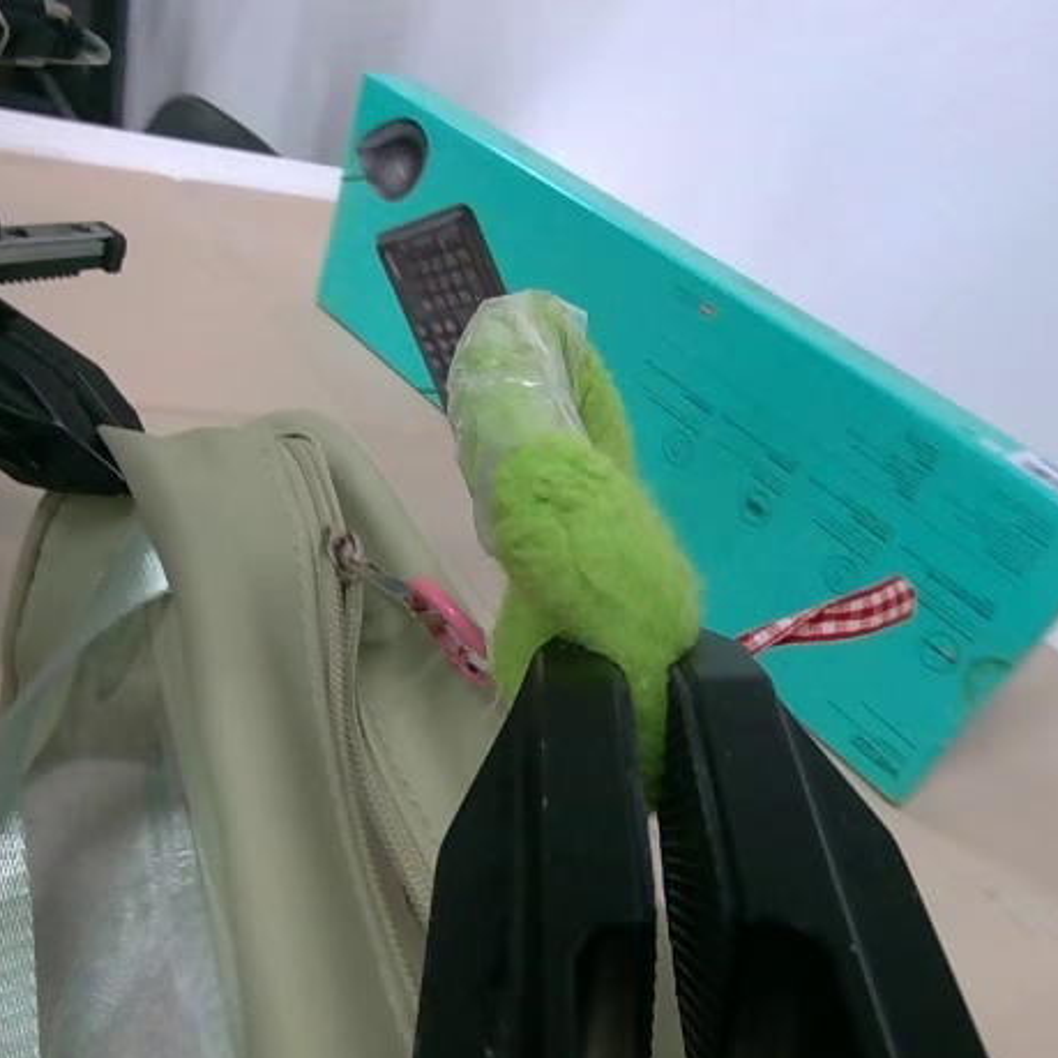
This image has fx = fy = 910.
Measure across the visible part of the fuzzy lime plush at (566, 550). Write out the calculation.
Real span ≈ 1.7 cm
Edges: (500, 561), (671, 533)
Span in the image = √((671 − 500)² + (561 − 533)²) = 173 px
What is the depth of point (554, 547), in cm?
8.1
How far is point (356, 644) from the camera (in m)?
0.147
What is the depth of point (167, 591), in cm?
15.4
